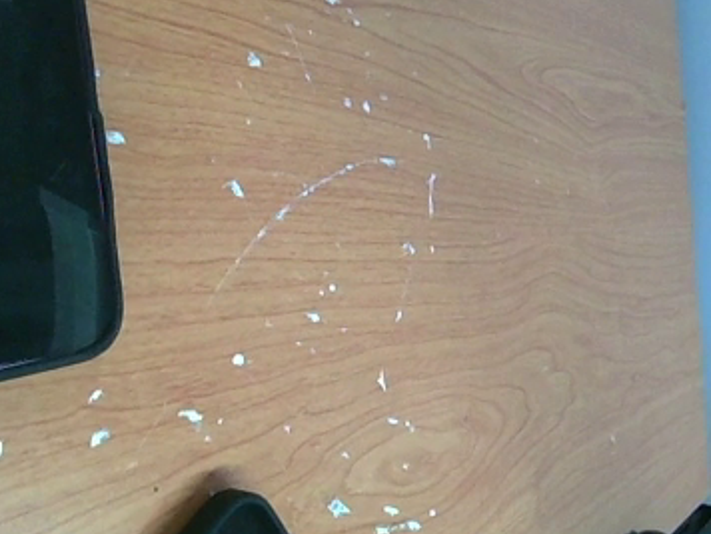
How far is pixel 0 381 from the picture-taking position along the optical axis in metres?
0.18

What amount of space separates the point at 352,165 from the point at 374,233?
29 millimetres

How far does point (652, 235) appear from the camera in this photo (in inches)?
23.74

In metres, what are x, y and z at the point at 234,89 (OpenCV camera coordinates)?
(-0.040, -0.059, 0.258)

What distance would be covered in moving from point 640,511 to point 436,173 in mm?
323

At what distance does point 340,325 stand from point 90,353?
0.393 feet

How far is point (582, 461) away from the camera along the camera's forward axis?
47.2cm

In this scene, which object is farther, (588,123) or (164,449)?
(588,123)

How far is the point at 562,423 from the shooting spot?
45.1cm

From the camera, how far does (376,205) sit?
1.047ft

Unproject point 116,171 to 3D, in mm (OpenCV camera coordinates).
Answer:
(-68, -27, 218)

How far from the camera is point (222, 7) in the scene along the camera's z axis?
257 mm

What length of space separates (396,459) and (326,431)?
0.156ft

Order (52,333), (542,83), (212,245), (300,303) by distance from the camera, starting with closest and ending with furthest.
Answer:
1. (52,333)
2. (212,245)
3. (300,303)
4. (542,83)

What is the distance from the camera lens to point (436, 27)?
367 millimetres

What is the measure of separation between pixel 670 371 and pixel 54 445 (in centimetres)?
53.2

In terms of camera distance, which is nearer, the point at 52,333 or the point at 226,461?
the point at 52,333

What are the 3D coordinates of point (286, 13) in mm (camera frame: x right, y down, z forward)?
(-25, -91, 283)

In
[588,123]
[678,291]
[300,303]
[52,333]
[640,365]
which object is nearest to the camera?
[52,333]

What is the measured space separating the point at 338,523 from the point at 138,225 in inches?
5.36

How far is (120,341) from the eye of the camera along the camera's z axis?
0.21 meters

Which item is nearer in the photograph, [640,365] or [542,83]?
[542,83]

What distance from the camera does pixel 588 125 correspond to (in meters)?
0.51
